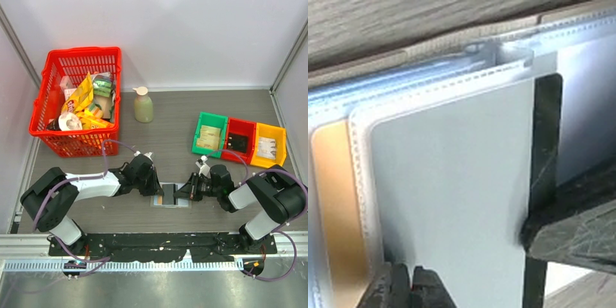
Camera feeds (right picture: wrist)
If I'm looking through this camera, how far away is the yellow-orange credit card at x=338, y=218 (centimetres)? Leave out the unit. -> 13.5
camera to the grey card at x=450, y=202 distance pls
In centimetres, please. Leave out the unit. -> 15.3
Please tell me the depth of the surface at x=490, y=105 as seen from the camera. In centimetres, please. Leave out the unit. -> 15.1
